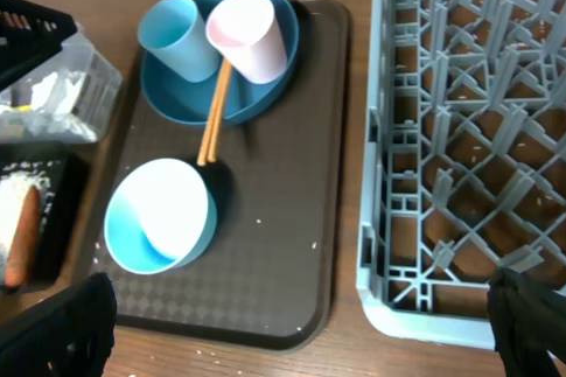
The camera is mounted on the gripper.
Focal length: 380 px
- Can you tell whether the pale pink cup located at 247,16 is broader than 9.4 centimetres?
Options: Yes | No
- No
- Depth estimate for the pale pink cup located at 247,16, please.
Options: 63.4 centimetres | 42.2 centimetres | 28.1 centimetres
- 42.2 centimetres
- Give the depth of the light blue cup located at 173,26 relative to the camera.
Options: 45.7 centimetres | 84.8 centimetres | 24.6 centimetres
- 45.7 centimetres
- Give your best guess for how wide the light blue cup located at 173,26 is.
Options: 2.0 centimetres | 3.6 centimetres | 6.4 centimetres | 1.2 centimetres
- 6.4 centimetres
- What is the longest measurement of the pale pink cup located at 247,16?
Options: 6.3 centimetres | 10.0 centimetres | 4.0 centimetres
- 10.0 centimetres
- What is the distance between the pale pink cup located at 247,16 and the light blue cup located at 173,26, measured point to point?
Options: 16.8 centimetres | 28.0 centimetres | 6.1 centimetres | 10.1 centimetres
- 10.1 centimetres
